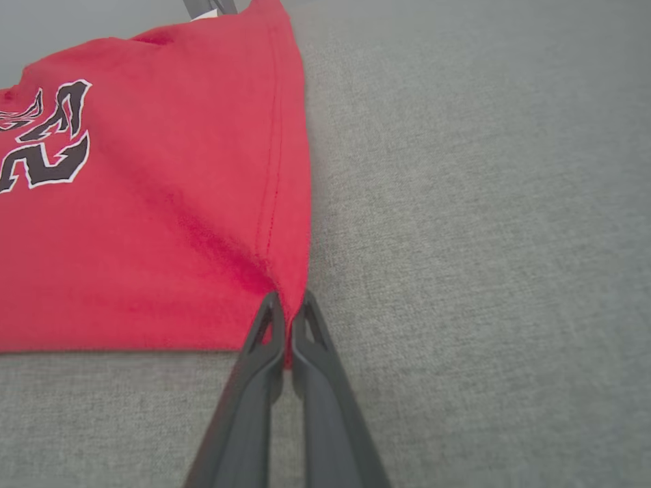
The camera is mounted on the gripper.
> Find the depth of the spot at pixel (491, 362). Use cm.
10.7
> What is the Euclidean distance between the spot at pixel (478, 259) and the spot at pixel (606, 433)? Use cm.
6.0
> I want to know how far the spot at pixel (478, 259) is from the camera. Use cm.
12.5
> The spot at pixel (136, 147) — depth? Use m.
0.163
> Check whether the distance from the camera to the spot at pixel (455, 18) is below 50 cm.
Yes
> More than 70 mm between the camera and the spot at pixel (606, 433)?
Yes
